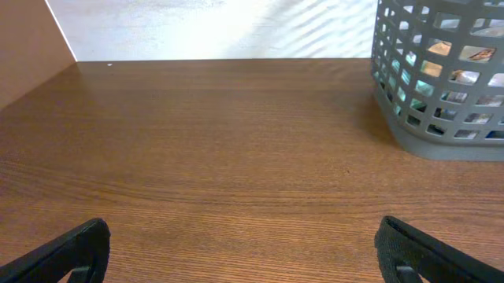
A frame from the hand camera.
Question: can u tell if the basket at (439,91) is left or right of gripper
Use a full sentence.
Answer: For alignment with the basket at (439,91), the direction of travel is right.

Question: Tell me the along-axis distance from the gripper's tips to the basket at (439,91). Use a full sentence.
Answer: The forward distance from the fingertips along the gripper's pointing direction to the basket at (439,91) is 184 millimeters.

